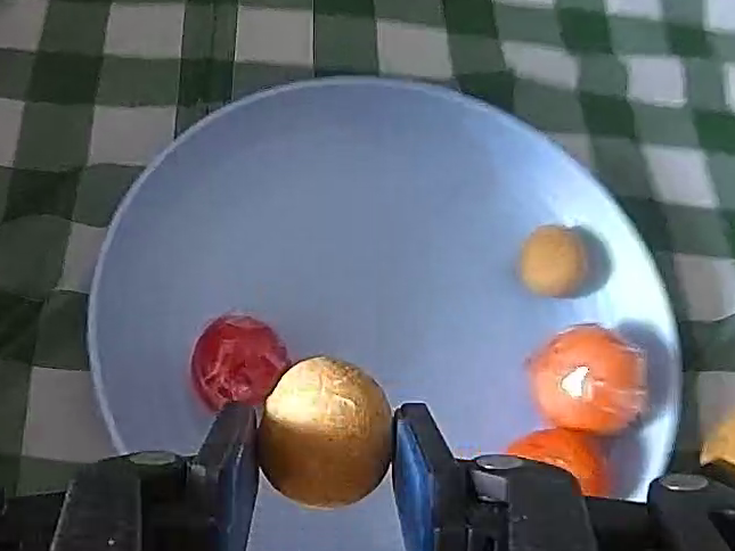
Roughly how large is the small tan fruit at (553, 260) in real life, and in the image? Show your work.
Real size ≈ 2.6 cm
Endpoints: (553, 224), (553, 295)
Apparent size = 295 - 224 = 71 px
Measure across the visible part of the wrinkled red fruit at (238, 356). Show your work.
Real size ≈ 3.0 cm
Endpoints: (205, 403), (264, 322)
Apparent size = sqrt((264 - 205)^2 + (403 - 322)^2) = 100 px
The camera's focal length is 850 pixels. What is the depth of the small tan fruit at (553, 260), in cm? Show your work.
Depth = focal length * real size / apparent size = 850 * 2.6 / 71 = 31.1 cm
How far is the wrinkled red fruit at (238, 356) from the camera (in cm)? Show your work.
Depth = focal length * real size / apparent size = 850 * 3.0 / 100 = 25.5 cm
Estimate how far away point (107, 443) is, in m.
0.252
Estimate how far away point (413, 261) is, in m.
0.302
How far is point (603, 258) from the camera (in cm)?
30.3
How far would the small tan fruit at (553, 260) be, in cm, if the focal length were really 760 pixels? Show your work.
Depth = focal length * real size / apparent size = 760 * 2.6 / 71 = 27.8 cm
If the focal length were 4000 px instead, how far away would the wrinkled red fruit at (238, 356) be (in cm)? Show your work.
Depth = focal length * real size / apparent size = 4000 * 3.0 / 100 = 120.0 cm
